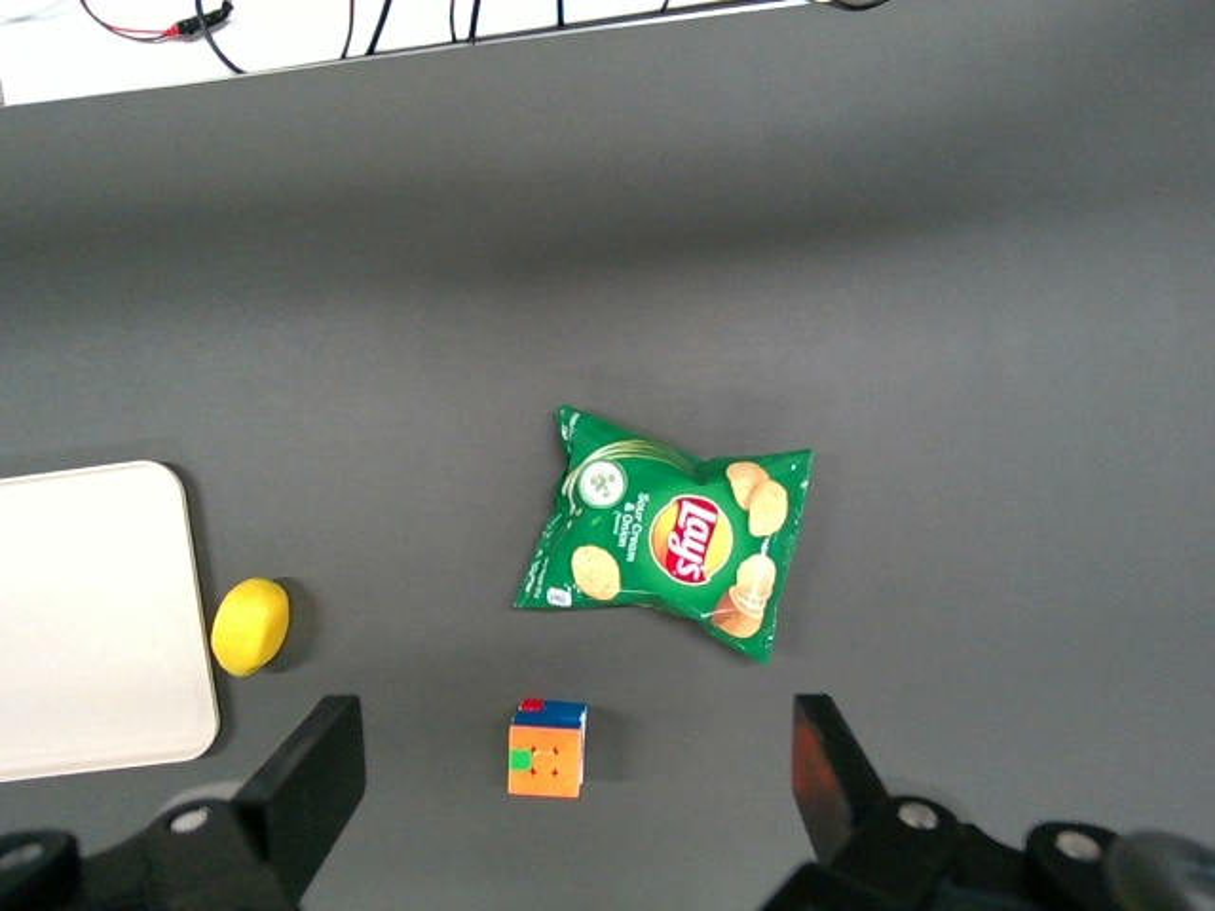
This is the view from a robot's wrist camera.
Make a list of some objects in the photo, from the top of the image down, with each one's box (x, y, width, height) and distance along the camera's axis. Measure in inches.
1. green chip bag: [516, 406, 297, 256]; 21.7 in
2. yellow lemon: [211, 579, 79, 99]; 23.1 in
3. rubik's cube: [507, 698, 80, 99]; 22.2 in

